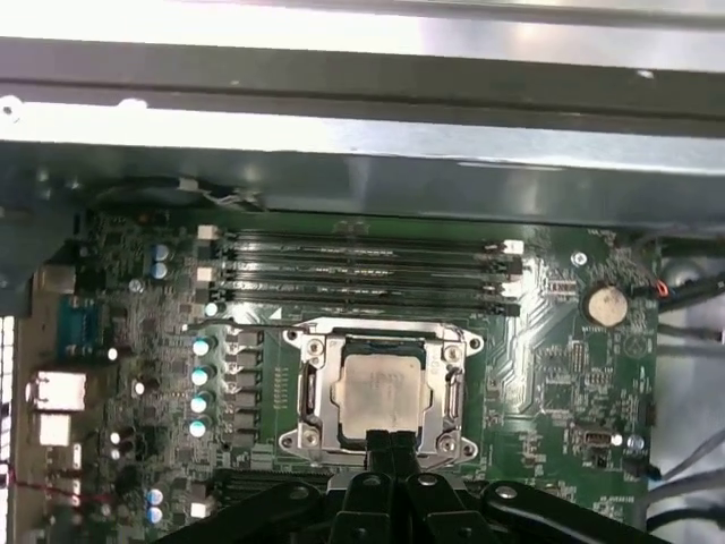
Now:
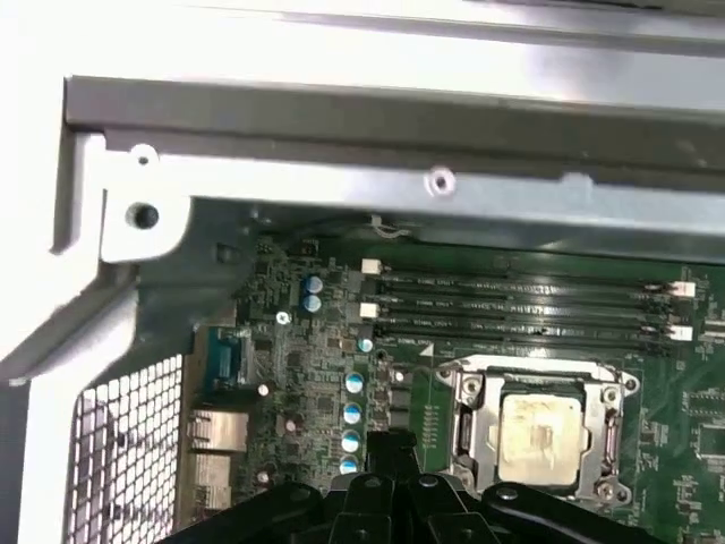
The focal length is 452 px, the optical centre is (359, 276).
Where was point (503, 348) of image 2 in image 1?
[349, 310]
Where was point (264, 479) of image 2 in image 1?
[116, 440]
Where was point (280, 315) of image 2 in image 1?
[133, 283]
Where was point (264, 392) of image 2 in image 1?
[113, 356]
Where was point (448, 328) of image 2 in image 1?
[294, 291]
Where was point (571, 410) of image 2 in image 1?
[412, 369]
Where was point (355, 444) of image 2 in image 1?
[203, 404]
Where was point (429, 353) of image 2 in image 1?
[278, 316]
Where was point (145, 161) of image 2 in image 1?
out of view
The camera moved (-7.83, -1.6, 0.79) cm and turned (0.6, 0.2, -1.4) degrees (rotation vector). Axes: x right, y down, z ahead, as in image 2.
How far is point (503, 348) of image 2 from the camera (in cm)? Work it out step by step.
Same point in image 1: (349, 310)
Lens distortion: small
Without the rotation = (349, 310) rotated by (-0.6, -0.2, 1.4) degrees = (347, 314)
Disparity in x = 347 - 503 = -156 px
Pixels from centre = 347 - 359 = -12 px
Depth = (focal length * move right - pixels from centre * move ahead) / disparity = (452 * (-7.83) - (-12) * 0.79) / (-156) = (-3539.16 - (-9.48)) / (-156) = -3529.68 / (-156) = 22.6 cm
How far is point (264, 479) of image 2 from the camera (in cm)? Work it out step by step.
Same point in image 1: (116, 440)
Lens distortion: small
Without the rotation = (116, 440) rotated by (-0.6, -0.2, 1.4) degrees = (109, 440)
Disparity in x = 109 - 264 = -155 px
Pixels from centre = 109 - 359 = -250 px
Depth = (focal length * move right - pixels from centre * move ahead) / disparity = (452 * (-7.83) - (-250) * 0.79) / (-155) = (-3539.16 - (-197.5)) / (-155) = -3341.66 / (-155) = 21.6 cm
